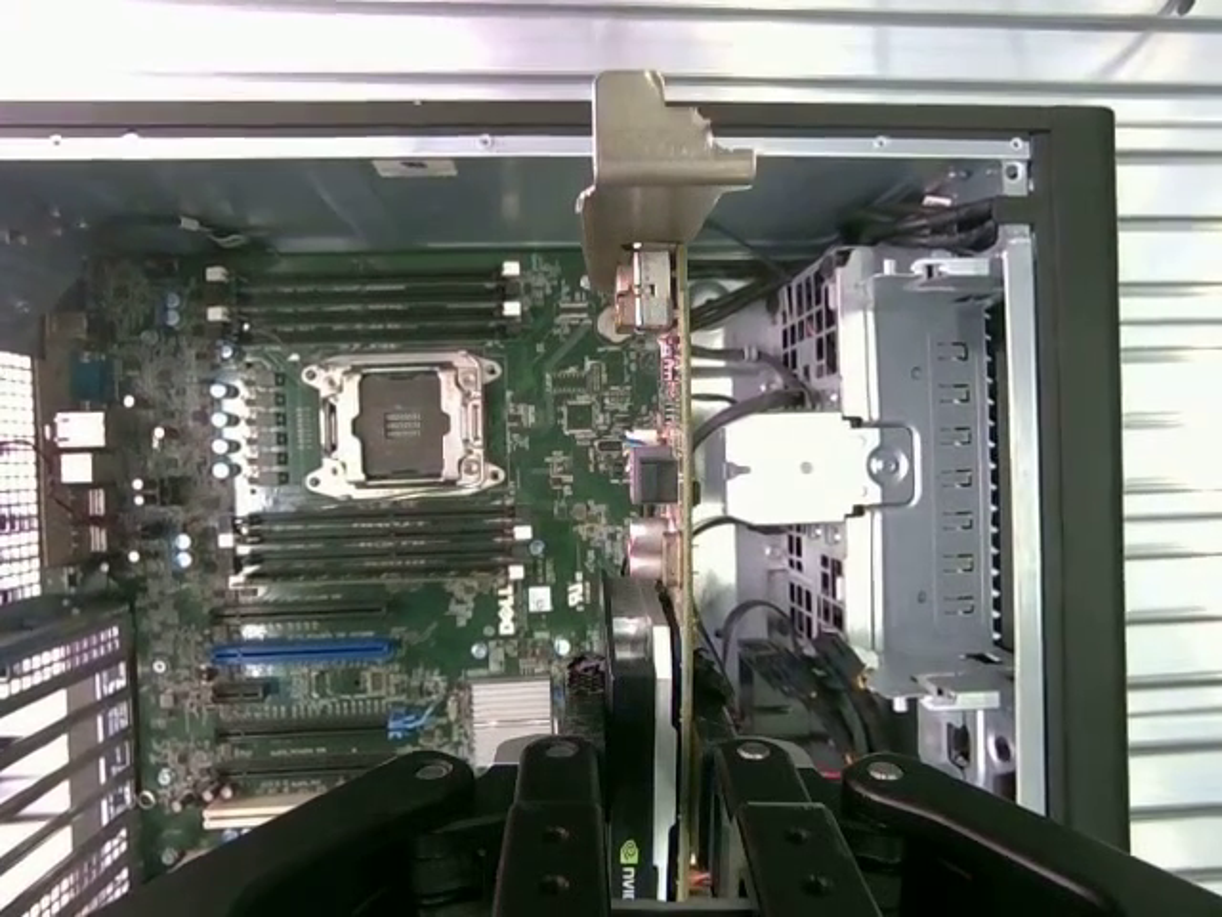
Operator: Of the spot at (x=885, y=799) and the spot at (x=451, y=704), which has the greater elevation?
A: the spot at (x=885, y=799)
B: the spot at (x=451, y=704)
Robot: A: the spot at (x=885, y=799)
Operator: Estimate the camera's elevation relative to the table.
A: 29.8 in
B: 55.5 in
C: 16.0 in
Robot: C: 16.0 in
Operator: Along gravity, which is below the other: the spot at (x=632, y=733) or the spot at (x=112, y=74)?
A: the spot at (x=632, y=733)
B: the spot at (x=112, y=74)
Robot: B: the spot at (x=112, y=74)
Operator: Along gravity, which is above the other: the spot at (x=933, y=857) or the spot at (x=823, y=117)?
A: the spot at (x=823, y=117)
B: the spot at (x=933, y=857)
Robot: B: the spot at (x=933, y=857)
